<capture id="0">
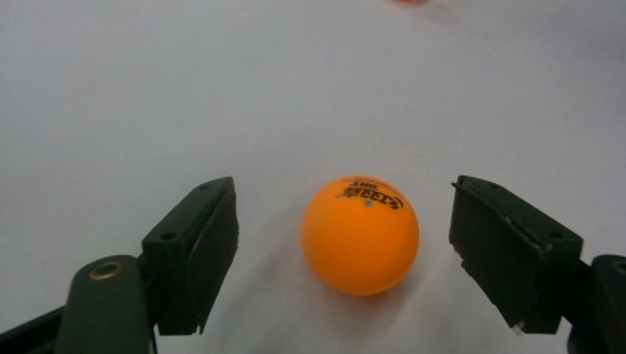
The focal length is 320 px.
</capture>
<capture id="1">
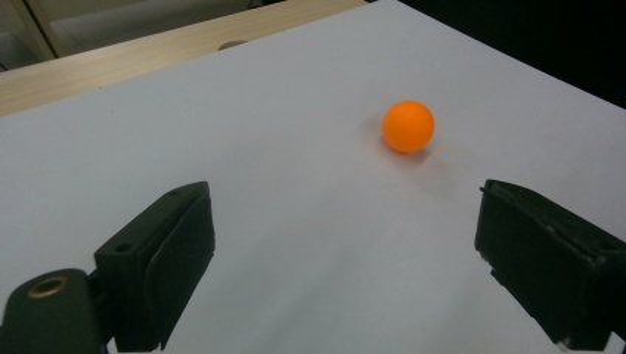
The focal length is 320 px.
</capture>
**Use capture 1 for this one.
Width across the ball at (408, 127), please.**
~3.9 cm

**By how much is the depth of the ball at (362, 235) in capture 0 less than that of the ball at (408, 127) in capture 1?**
14.2 cm

